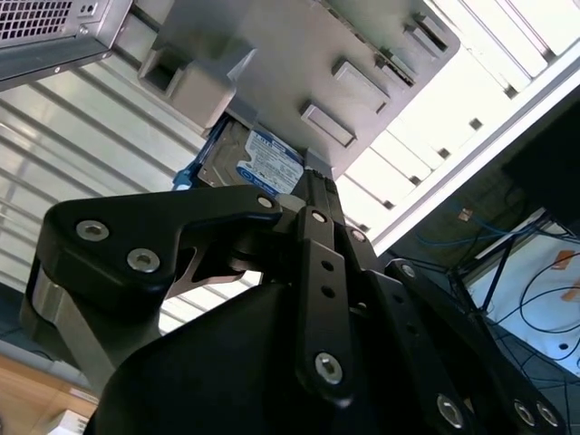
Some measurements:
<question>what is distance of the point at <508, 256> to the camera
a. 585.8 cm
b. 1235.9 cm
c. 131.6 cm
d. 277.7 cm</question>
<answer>c</answer>
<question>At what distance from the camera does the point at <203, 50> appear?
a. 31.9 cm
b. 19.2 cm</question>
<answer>a</answer>
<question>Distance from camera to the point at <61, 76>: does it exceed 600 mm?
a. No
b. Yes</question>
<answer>a</answer>
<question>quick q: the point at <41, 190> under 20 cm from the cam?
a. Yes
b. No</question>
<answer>b</answer>
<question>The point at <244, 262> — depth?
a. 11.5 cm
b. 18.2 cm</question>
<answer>a</answer>
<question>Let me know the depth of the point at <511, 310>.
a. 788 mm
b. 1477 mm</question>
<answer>b</answer>
